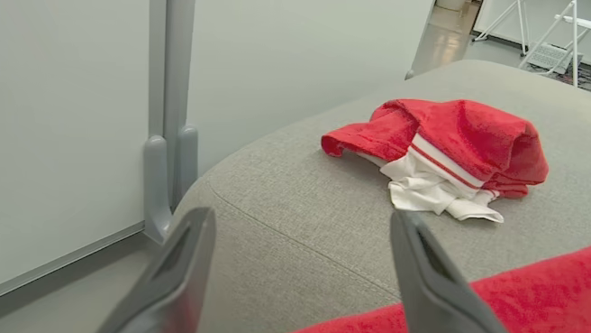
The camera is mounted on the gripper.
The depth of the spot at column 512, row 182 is 0.435 metres.
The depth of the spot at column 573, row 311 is 0.132 metres.
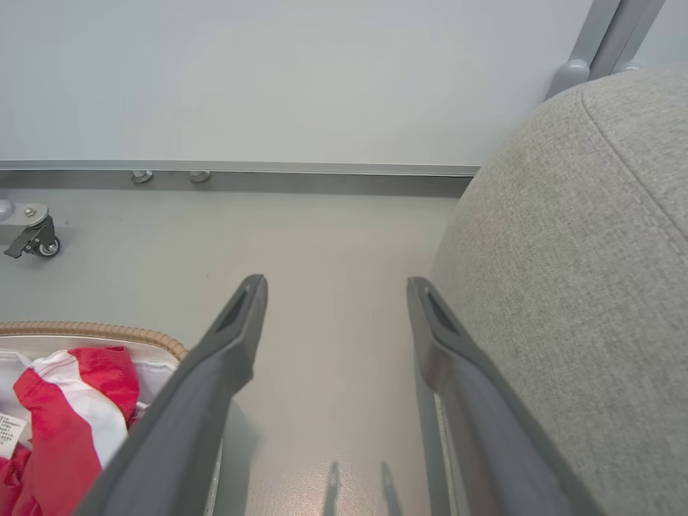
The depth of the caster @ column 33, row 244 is 0.485 metres.
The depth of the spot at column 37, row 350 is 0.300 metres.
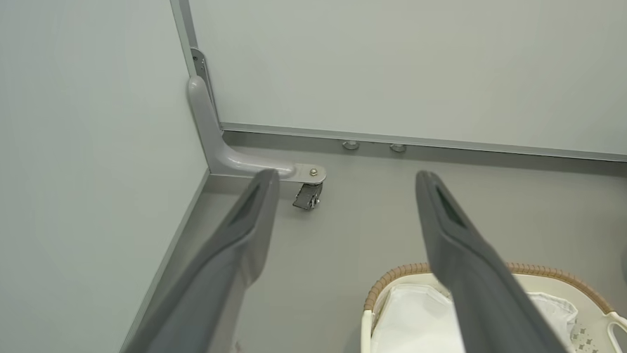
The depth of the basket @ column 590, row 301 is 0.383 metres.
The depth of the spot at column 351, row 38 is 0.560 metres.
